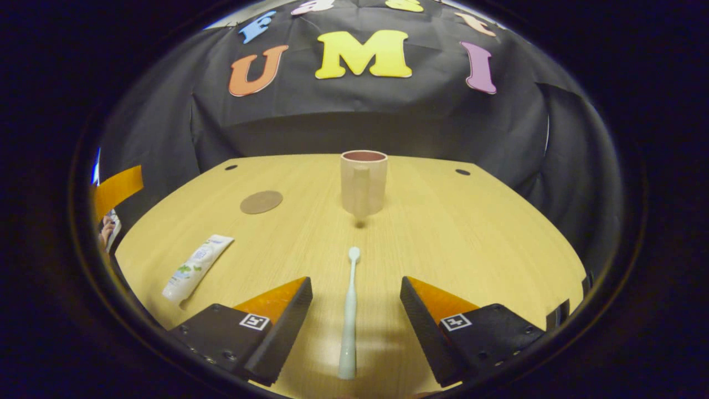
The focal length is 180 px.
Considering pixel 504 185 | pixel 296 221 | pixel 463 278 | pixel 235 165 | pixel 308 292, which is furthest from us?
pixel 235 165

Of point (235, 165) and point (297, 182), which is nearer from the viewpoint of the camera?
point (297, 182)

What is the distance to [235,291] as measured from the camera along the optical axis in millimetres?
142

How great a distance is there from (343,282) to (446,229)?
0.580 ft

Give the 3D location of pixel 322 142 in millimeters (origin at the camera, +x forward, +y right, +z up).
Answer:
(630, -130, 268)

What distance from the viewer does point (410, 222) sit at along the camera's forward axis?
0.27 m

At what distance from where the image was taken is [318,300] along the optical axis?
0.495ft

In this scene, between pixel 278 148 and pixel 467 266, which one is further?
pixel 278 148

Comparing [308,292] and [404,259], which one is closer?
[308,292]

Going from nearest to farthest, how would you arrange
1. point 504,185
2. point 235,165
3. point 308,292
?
point 308,292, point 504,185, point 235,165

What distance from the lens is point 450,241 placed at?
0.23m

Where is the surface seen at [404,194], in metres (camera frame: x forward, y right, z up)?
(0.350, 0.095, 0.023)

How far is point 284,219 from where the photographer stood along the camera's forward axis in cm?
27.2

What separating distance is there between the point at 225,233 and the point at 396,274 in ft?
0.87

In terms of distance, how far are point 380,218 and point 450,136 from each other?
51.5 cm

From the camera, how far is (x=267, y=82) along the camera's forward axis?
1.637 feet

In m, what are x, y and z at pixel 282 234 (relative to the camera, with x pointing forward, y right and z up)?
(0.239, -0.107, -0.050)

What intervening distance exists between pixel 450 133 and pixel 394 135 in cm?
21.3

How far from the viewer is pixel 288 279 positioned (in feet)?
0.56

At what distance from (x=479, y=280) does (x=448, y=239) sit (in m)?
0.09

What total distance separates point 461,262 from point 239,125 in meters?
0.92

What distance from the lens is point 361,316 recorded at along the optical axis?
13.6 centimetres

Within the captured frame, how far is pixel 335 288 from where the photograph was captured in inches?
6.46
